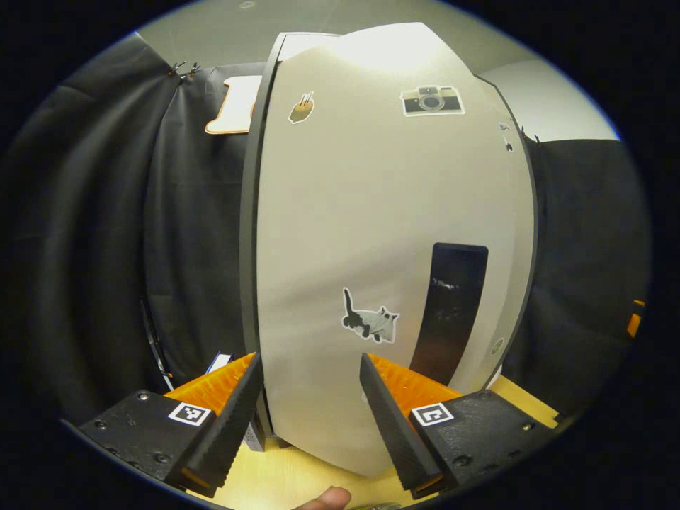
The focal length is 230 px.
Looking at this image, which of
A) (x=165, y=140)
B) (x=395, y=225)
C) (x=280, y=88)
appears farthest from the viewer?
(x=165, y=140)

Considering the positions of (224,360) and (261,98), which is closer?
(261,98)

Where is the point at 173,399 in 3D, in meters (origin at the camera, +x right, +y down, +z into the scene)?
(-0.067, 0.069, 0.055)

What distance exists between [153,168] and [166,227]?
22.7 centimetres

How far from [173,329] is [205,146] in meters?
0.674

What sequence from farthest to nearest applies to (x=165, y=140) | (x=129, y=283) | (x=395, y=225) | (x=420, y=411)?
(x=165, y=140) > (x=129, y=283) > (x=395, y=225) > (x=420, y=411)

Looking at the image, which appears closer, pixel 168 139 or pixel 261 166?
pixel 261 166

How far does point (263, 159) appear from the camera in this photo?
0.797 ft

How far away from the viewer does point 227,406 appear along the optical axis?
2.63 inches

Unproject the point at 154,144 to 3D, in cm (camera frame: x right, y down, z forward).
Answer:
(-57.0, -40.8, 45.0)

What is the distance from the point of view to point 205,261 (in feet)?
1.959

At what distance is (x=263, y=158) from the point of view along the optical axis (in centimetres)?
24.3

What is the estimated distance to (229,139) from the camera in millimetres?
548

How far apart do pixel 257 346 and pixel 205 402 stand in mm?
220

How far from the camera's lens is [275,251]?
24.4cm

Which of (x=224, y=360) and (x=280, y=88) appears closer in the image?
(x=280, y=88)

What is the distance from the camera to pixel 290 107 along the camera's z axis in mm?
221

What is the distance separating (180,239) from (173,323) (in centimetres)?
31.0

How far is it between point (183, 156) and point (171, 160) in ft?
0.143

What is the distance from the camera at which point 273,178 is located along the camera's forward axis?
0.780 ft

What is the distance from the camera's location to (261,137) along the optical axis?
0.790 ft

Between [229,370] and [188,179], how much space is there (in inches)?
26.91

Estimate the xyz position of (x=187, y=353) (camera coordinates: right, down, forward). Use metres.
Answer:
(-0.510, 0.388, 0.573)
